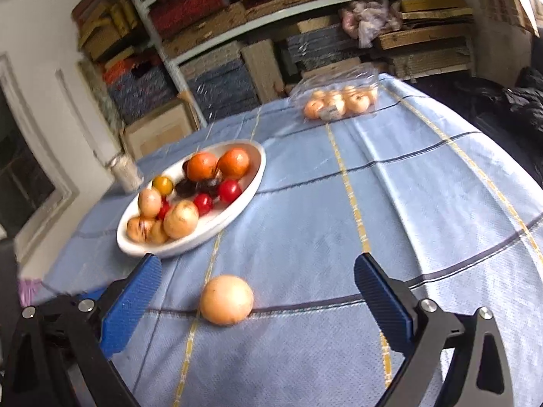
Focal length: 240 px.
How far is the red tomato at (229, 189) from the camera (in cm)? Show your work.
True size ≈ 3.0 cm
Edge pixels: (220, 198), (237, 182)
Size in the image = √((237 − 220)² + (198 − 182)²) = 23 px
Distance = focal length × true size / size in the image = 240 × 3.0 / 23 = 31.3 cm
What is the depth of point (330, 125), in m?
0.399
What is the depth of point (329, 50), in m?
1.095
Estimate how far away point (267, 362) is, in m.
0.140
